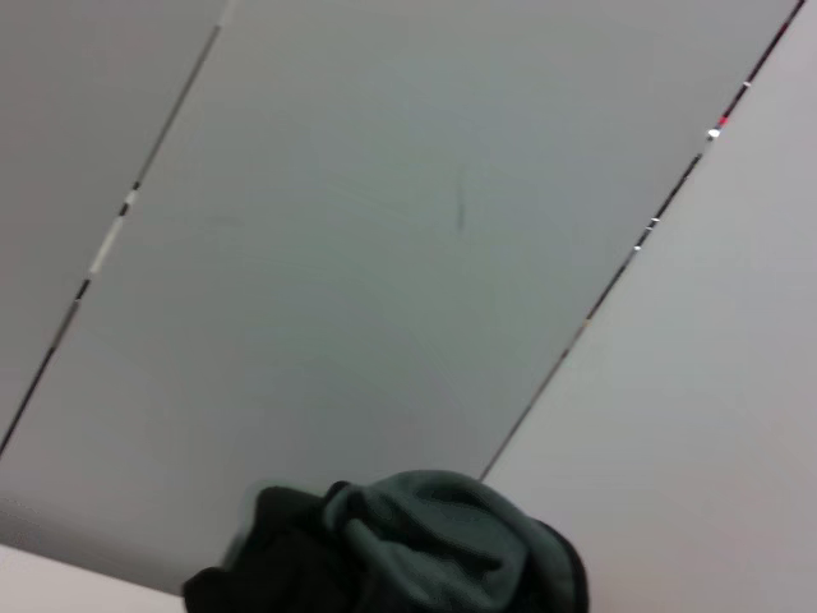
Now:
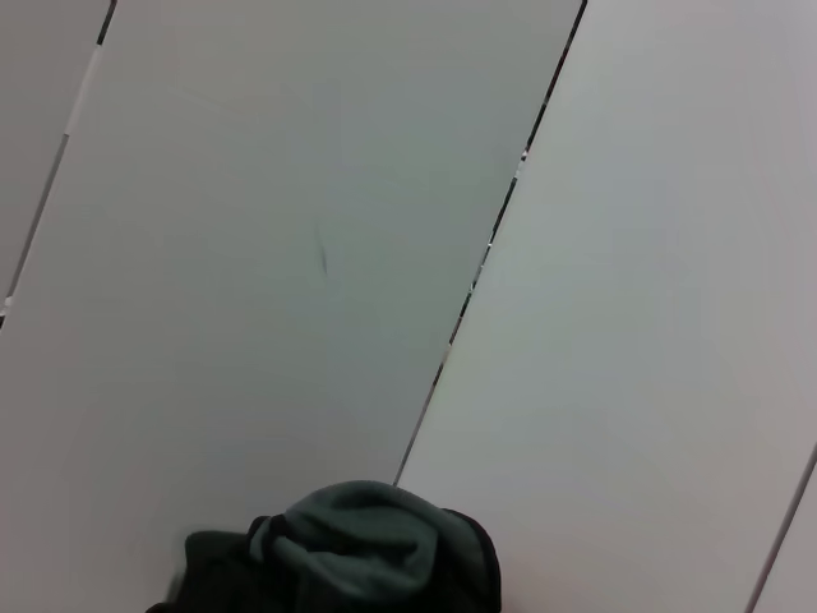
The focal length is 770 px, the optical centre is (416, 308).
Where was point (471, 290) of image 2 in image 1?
[618, 274]
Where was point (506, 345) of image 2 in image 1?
[645, 346]
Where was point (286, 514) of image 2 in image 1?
[366, 490]
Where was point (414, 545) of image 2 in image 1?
[498, 562]
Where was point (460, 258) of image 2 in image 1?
[611, 236]
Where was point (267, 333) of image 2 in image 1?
[383, 283]
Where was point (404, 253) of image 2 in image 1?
[548, 221]
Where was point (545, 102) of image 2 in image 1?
[752, 70]
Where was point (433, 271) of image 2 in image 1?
[577, 246]
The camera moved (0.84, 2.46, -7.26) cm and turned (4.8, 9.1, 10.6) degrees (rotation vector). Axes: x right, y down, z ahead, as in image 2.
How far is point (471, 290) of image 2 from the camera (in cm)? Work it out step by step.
In image 1: (618, 274)
Lens distortion: small
Corrected for the turn = (618, 274) rotated by (-4.8, -9.1, -10.6) degrees = (488, 314)
Shift in y = 314 - 290 = 24 px
Pixels from centre = 314 - 308 = 6 px
Depth = (focal length × move down - pixels from centre × move ahead) / shift = (770 × 2.46 - 6 × (-7.26)) / 24 = (1894.2 - (-43.56)) / 24 = 1937.76 / 24 = 80.7 cm
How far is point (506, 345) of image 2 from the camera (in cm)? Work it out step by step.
In image 1: (645, 346)
Lens distortion: small
Corrected for the turn = (645, 346) rotated by (-4.8, -9.1, -10.6) degrees = (527, 378)
Shift in y = 378 - 345 = 33 px
Pixels from centre = 378 - 308 = 70 px
Depth = (focal length × move down - pixels from centre × move ahead) / shift = (770 × 2.46 - 70 × (-7.26)) / 33 = (1894.2 - (-508.2)) / 33 = 2402.4 / 33 = 72.8 cm
